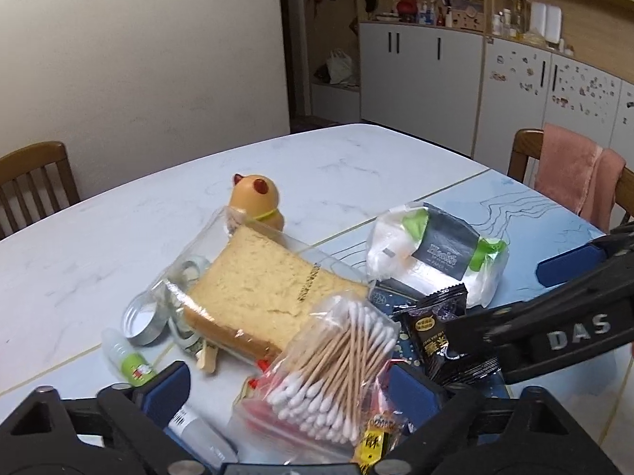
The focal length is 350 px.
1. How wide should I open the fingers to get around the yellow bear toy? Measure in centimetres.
3.9 cm
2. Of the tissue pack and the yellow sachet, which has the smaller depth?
the yellow sachet
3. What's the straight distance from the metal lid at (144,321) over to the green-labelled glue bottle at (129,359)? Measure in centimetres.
3.3 cm
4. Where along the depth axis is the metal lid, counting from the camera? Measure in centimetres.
23.7 cm
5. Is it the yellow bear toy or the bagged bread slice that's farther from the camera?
the yellow bear toy
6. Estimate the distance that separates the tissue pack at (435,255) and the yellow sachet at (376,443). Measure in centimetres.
16.1 cm
